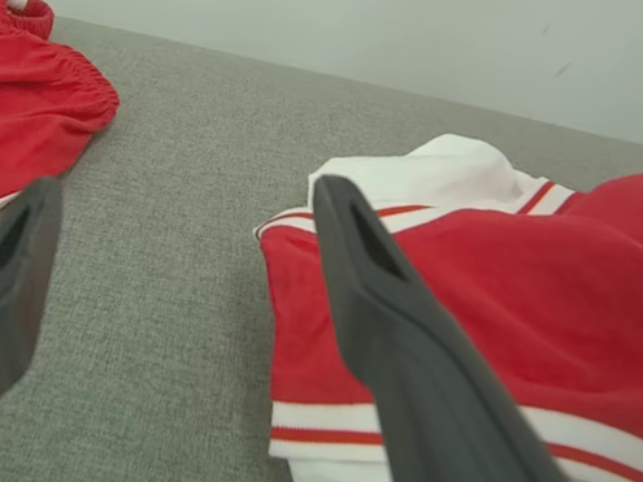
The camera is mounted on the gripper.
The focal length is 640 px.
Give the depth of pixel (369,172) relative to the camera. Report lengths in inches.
10.6

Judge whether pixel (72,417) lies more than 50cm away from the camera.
nope

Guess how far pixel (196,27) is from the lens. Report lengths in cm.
58.8

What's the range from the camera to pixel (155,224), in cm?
25.8

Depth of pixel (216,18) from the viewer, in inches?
23.0

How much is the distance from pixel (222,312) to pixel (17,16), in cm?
25.6

